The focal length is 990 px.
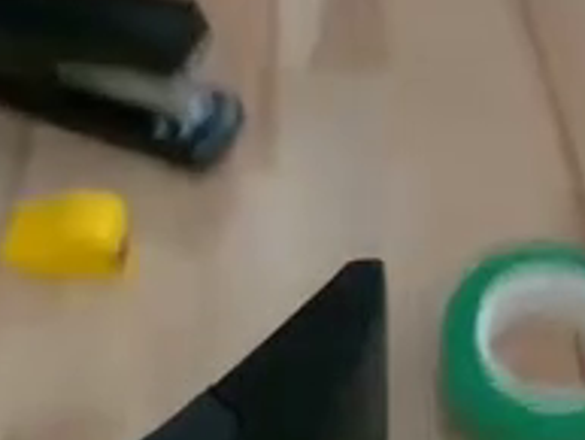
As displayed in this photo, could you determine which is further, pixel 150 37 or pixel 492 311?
pixel 150 37

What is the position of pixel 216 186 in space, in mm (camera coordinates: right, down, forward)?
(-25, -12, 345)

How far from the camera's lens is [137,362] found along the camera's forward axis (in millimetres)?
307

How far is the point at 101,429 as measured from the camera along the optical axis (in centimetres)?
29.4

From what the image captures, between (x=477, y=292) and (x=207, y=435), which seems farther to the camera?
(x=477, y=292)

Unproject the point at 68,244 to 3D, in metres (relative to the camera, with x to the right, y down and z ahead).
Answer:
(-0.067, 0.007, 0.313)

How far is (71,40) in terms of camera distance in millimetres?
330

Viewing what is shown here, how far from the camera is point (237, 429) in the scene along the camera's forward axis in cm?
7.0

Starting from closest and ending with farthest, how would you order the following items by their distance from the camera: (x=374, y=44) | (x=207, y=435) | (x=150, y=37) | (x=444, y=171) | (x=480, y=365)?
(x=207, y=435) → (x=480, y=365) → (x=150, y=37) → (x=444, y=171) → (x=374, y=44)

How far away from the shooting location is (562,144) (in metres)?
0.343

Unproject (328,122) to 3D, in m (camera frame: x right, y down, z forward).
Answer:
(0.014, -0.036, 0.359)

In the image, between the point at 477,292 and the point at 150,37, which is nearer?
the point at 477,292

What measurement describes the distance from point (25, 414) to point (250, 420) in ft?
0.799

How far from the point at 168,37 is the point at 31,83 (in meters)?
0.071

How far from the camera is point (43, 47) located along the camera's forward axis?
33.8cm

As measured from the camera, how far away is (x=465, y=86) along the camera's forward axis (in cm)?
36.4

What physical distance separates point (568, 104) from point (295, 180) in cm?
10.5

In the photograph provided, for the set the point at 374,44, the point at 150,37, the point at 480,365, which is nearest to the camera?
the point at 480,365

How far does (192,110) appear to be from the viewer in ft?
1.149

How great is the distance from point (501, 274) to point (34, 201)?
0.161 m

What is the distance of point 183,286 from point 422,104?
110mm

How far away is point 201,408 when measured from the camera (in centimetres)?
7.4
